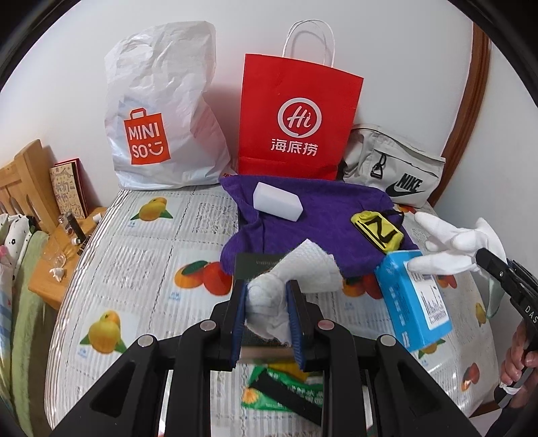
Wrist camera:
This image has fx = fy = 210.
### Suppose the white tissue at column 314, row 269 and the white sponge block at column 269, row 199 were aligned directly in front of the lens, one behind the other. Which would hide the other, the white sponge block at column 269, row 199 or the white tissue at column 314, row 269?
the white tissue

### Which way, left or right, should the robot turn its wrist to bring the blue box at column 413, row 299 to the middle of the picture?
right

